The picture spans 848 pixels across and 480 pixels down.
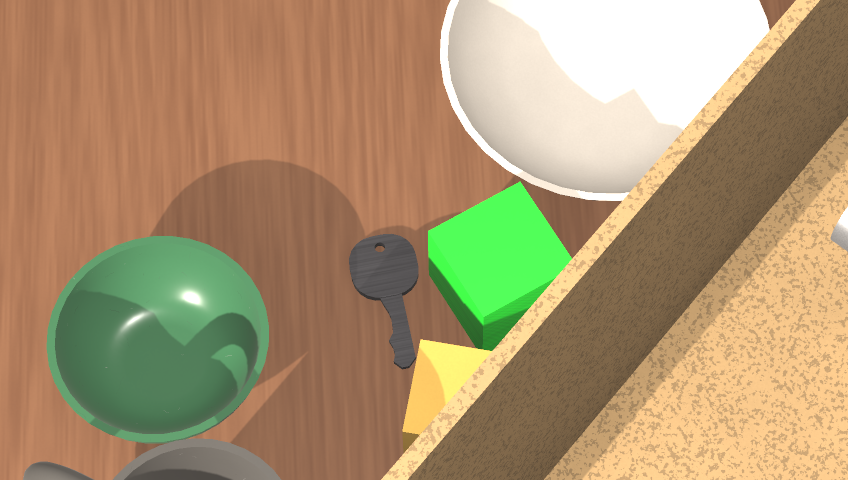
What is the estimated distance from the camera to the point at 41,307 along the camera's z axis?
2.997 ft

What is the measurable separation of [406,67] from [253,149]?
0.069 m

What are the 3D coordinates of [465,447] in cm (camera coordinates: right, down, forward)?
(1.3, 6.4, 74.2)

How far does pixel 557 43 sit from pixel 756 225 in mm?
108

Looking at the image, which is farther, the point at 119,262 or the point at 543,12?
the point at 543,12

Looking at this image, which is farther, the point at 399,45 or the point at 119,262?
the point at 399,45

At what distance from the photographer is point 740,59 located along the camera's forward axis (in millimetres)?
935

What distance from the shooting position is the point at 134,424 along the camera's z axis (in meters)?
0.882

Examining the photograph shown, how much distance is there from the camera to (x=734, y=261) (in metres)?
0.915

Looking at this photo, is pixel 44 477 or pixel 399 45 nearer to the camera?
pixel 44 477

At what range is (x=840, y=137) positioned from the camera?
936mm

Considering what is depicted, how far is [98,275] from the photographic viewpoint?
89.3 centimetres

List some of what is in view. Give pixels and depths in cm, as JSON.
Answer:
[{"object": "cube", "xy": [495, 263], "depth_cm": 87.6}, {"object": "bowl", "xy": [158, 339], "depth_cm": 90.3}]

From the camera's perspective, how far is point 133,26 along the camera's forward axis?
3.161 feet

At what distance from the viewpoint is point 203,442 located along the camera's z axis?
0.809 metres

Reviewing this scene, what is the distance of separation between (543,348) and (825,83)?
18.0cm

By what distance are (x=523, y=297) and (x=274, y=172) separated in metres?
0.123

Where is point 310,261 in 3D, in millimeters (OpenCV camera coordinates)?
(-43, 8, 920)
